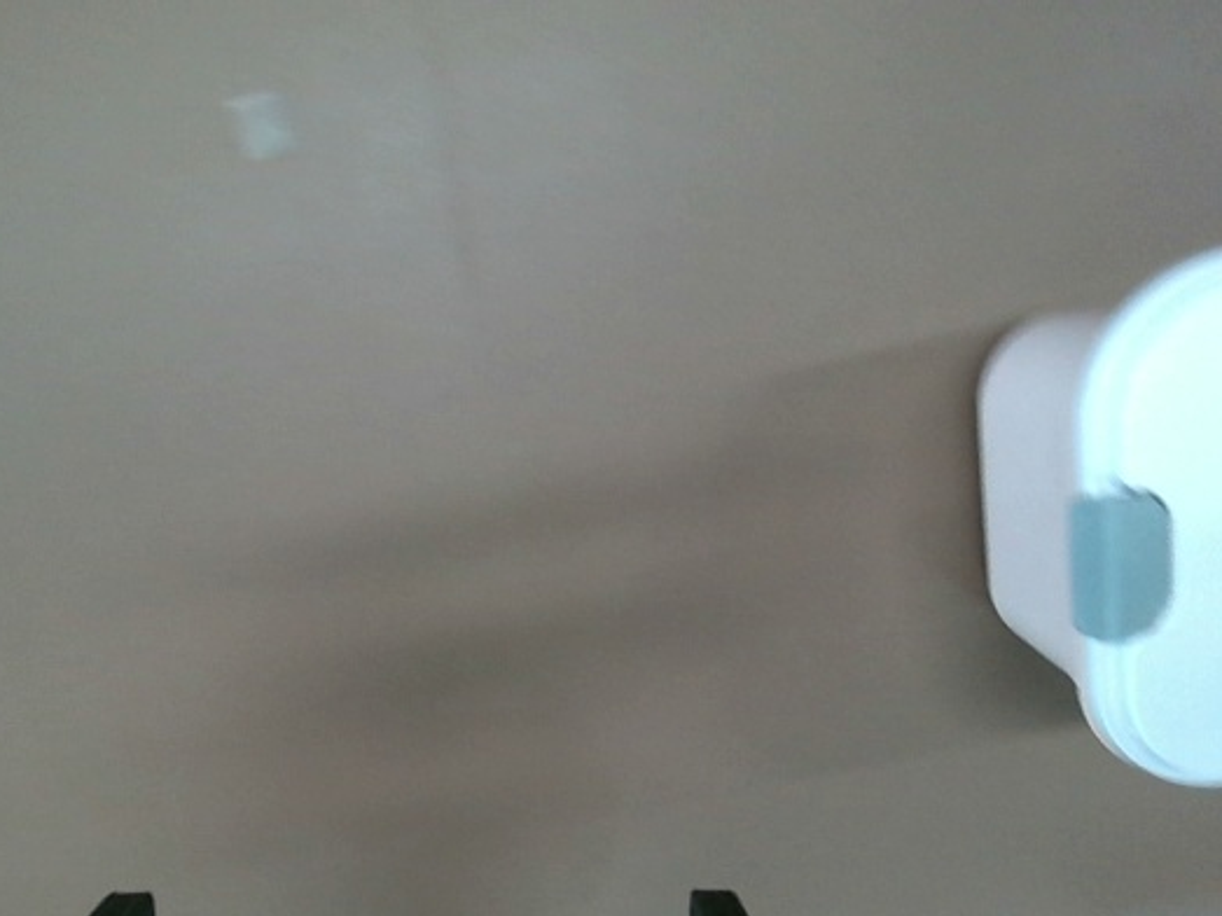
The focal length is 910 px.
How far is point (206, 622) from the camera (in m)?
0.540
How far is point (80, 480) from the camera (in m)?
0.514
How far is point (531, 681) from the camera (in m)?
0.553
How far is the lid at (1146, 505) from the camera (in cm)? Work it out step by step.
Physical span ≈ 22.0 cm
Edges: (1146, 286), (1146, 767)
Span in pixels = 767 − 286 = 481 px
Depth = focal length × physical span ÷ span in pixels = 910 × 22.0 ÷ 481 = 41.6 cm
